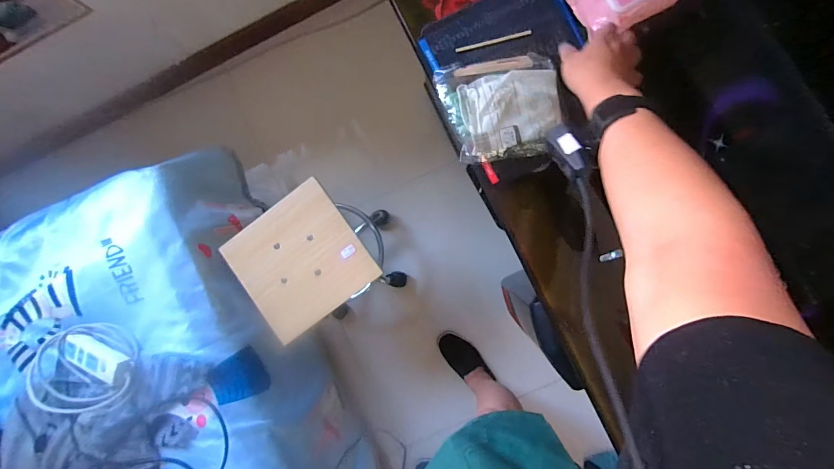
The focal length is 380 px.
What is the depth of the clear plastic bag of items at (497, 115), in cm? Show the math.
Endpoints: (443, 111), (557, 92)
Real size ≈ 16.3 cm
Size in pixels = √((557 - 443)² + (111 - 92)²) = 116 px
Depth = focal length × real size / size in pixels = 380 × 16.3 / 116 = 53.4 cm
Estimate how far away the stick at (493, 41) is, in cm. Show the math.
Endpoints: (455, 51), (532, 31)
Real size ≈ 11.7 cm
Size in pixels = √((532 - 455)² + (51 - 31)²) = 80 px
Depth = focal length × real size / size in pixels = 380 × 11.7 / 80 = 55.6 cm
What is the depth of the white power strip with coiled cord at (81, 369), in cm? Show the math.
Endpoints: (23, 372), (135, 372)
Real size ≈ 23.5 cm
Size in pixels = 135 - 23 = 112 px
Depth = focal length × real size / size in pixels = 380 × 23.5 / 112 = 79.7 cm
